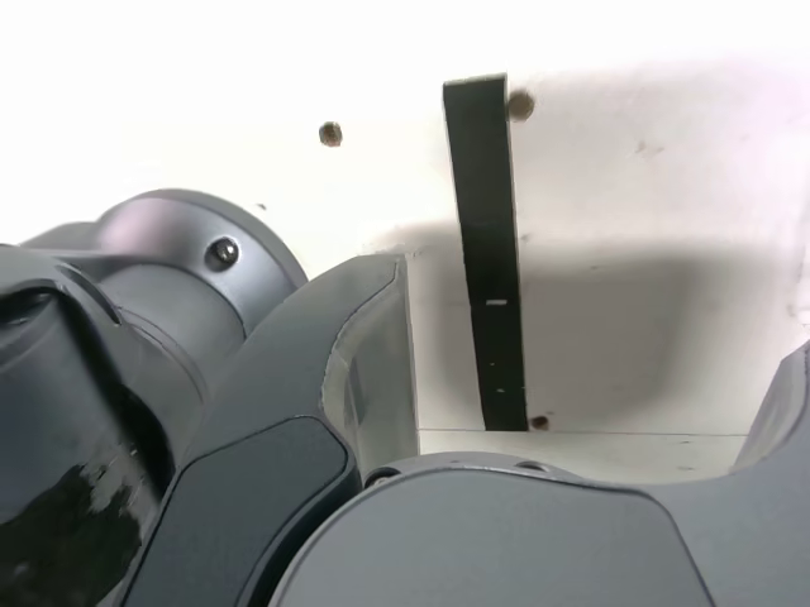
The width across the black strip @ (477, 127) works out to 0.02 m.
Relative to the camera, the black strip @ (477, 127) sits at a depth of 0.16 m.
